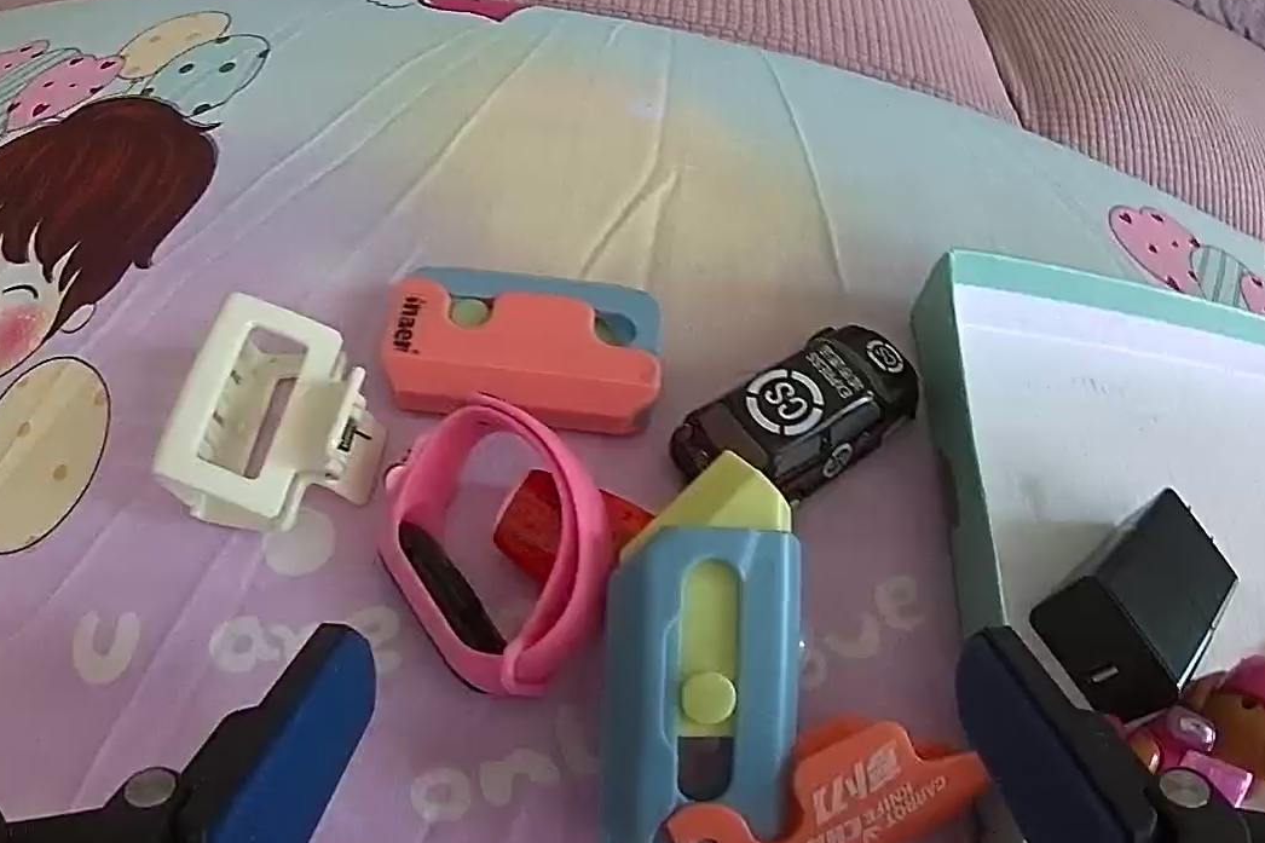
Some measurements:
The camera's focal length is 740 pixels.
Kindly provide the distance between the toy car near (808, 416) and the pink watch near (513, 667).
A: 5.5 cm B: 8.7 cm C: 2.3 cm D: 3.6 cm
B
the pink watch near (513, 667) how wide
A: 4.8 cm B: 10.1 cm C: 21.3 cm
A
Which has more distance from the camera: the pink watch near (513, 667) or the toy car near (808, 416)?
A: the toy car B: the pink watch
A
